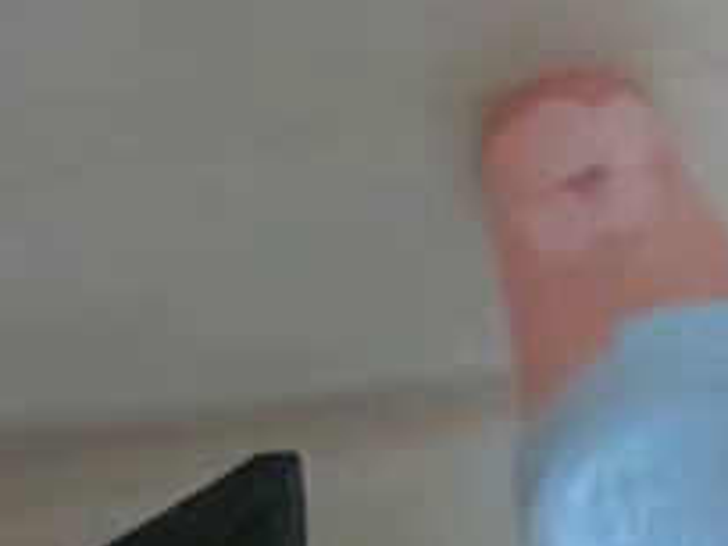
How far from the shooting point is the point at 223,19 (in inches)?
5.17

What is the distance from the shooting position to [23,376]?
0.513ft

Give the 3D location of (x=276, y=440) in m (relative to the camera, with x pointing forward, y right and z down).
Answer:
(0.163, -0.012, 0.023)

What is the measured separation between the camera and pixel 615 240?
0.109 metres

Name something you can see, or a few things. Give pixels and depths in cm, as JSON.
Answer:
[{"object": "pink bottle", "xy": [637, 365], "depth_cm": 8.5}]

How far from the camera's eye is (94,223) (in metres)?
0.145

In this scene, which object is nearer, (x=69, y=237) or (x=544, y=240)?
(x=544, y=240)

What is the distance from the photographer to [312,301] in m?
0.151

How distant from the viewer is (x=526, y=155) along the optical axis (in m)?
0.129

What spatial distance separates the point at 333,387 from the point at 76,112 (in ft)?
0.161

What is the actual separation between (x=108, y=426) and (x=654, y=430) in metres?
0.096

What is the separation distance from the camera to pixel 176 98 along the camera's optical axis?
0.447 feet

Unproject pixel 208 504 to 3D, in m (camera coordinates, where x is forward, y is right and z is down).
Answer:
(0.094, -0.012, 0.019)

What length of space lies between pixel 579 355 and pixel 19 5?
0.245 ft

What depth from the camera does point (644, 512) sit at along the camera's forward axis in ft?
0.282
